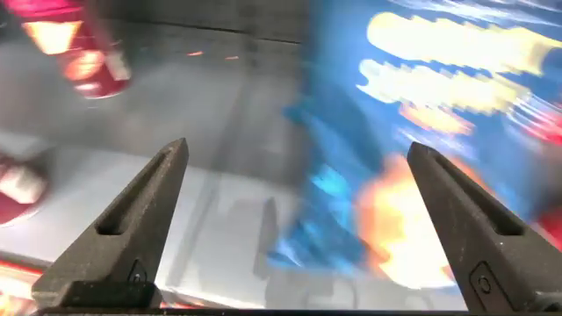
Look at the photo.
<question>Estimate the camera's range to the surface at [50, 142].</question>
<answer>0.351 m.</answer>
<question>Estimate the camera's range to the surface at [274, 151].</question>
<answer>0.341 m.</answer>
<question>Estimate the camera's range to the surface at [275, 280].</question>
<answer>0.254 m.</answer>
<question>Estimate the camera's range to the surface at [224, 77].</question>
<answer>0.410 m.</answer>
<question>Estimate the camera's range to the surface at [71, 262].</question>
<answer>0.065 m.</answer>
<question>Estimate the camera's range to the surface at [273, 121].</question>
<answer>0.369 m.</answer>
